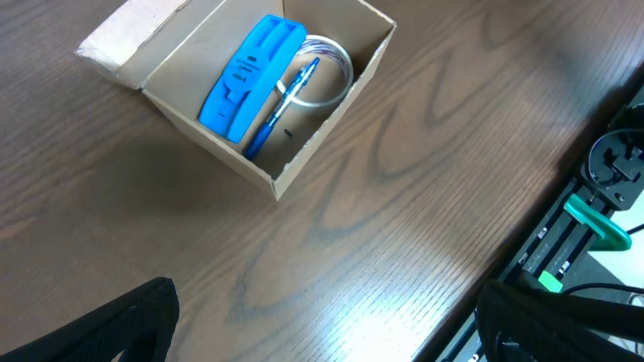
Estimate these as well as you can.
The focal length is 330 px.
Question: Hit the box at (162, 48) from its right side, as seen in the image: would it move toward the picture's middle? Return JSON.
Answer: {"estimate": "no"}

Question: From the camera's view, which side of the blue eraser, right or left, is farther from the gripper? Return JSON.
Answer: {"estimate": "left"}

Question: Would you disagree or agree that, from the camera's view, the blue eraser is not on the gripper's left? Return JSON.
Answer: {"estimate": "disagree"}

